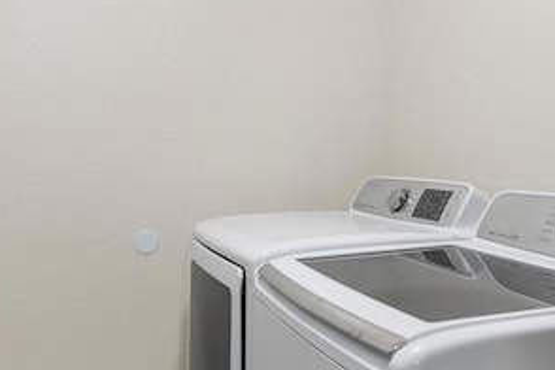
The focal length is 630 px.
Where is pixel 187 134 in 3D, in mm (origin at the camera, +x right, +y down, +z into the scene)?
(-319, -179, 2206)

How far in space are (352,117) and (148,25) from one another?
827mm

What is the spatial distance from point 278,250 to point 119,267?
93cm

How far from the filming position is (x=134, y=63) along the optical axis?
2.14 meters

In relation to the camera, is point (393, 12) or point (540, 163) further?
point (393, 12)

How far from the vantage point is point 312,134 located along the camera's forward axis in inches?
92.4

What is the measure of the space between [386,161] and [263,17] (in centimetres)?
72

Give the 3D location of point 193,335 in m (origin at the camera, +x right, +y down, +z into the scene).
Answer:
(-0.26, 0.46, 1.97)

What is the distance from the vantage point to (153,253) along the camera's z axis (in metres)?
2.20

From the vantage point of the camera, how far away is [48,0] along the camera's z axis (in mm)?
2038

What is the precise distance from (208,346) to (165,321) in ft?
1.68

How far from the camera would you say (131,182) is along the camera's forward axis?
2.16 metres

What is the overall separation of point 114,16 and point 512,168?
136 centimetres

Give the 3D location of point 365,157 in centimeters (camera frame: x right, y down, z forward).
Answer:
(33, -11, 242)

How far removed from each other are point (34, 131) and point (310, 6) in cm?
108

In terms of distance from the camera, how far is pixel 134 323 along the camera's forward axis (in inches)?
86.6

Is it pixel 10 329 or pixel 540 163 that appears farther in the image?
pixel 10 329

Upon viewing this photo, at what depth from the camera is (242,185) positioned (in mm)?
2271

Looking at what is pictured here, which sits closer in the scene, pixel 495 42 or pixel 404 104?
pixel 495 42

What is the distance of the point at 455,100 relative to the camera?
204cm

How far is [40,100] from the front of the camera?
6.75 feet
